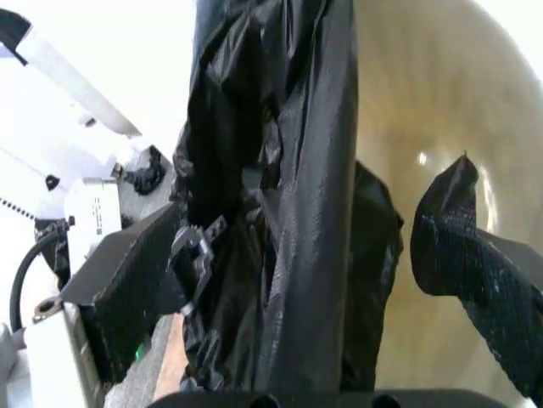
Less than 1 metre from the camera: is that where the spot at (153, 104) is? Yep.
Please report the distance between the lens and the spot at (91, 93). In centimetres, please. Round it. 99 centimetres.
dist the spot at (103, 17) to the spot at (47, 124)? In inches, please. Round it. 33 inches.
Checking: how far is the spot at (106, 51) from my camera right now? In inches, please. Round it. 22 inches.
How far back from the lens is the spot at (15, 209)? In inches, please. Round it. 40 inches.
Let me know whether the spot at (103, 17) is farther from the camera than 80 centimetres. Nope.
